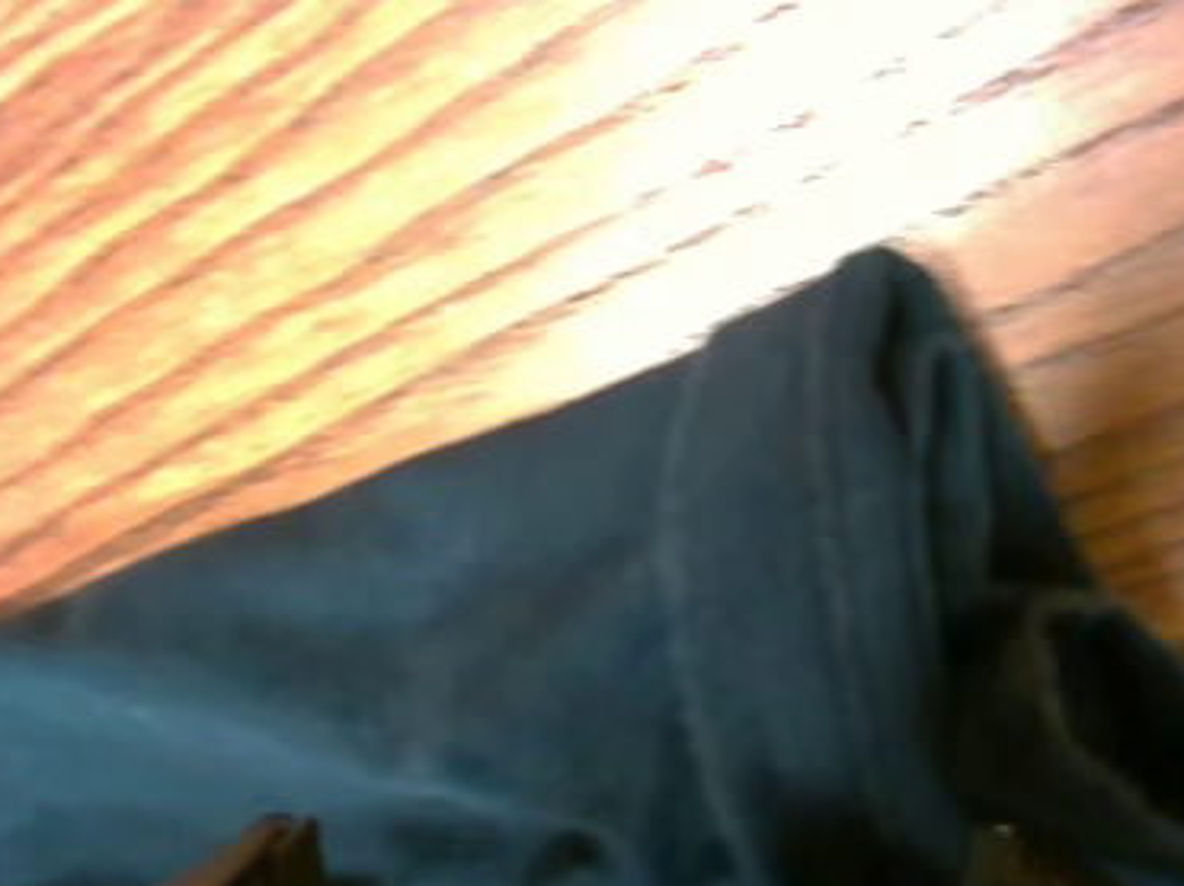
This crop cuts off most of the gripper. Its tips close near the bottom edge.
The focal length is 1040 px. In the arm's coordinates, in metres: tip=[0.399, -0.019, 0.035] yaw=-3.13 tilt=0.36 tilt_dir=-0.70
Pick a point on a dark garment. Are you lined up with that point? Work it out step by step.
Dark garment: at (654, 670)
Spot straight below the gripper: (710, 740)
Error right in the image ≈ -0.009 m
Error up in the image ≈ 0.005 m
Image right, in the arm's axes = (cos(yaw), sin(yaw)) = (cos(-3.13), sin(-3.13)) = (-1.000, -0.012)
Image up, in the arm's axes = (-sin(yaw), cos(yaw)) = (0.012, -1.000)
Move = error right · image right + error up · image up = -0.009 · (-1.000, -0.012) + 0.005 · (0.012, -1.000) = (0.009, -0.005) m
Goal = tip + move = (0.399, -0.019) + (0.009, -0.005) = (0.408, -0.024) m
Distance to move = √(0.009² + (-0.005)²) = 0.010 m
Lined up (within 0.02 m)? 0.010 < 0.02, so yes
